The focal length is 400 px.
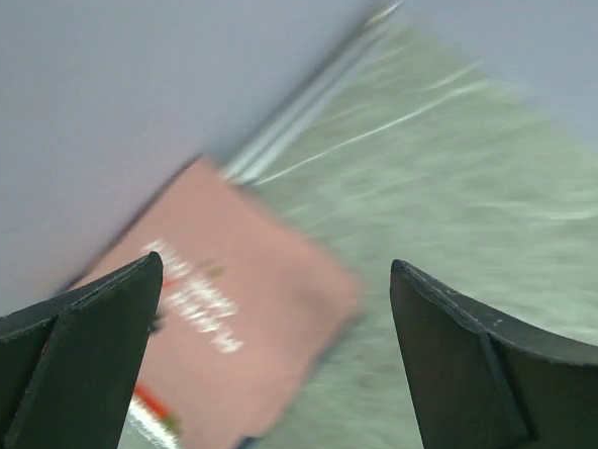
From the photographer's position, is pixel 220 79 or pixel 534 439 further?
pixel 220 79

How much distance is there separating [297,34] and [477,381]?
0.46 meters

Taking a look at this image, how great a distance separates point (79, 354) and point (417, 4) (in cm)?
63.8

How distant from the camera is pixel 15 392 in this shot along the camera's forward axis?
0.07 meters

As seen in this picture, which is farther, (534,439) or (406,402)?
(406,402)

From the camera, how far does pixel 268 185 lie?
0.49 metres

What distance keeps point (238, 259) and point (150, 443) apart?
198 millimetres

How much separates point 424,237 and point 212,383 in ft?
0.98

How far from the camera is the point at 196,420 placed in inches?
14.19

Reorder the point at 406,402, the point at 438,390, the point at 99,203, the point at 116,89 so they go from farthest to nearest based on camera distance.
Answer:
the point at 406,402 → the point at 99,203 → the point at 116,89 → the point at 438,390

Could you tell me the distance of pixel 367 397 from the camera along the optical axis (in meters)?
0.43

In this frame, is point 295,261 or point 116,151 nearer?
point 116,151

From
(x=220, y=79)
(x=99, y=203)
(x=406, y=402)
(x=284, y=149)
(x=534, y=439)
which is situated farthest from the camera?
(x=284, y=149)

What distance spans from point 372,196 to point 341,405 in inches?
9.67

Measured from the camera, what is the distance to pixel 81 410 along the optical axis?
9.3 centimetres

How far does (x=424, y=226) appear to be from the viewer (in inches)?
19.65

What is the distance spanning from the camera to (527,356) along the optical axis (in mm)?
65

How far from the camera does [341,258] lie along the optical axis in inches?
18.60

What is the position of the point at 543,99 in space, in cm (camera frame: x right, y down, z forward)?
(34.4, -17.5, 55.5)

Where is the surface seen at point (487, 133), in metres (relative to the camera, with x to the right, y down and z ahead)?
(0.265, -0.127, 0.556)

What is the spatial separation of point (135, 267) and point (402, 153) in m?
0.46

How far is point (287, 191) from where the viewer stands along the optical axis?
1.610ft

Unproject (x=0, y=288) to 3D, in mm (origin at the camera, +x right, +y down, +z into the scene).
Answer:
(-246, 53, 318)
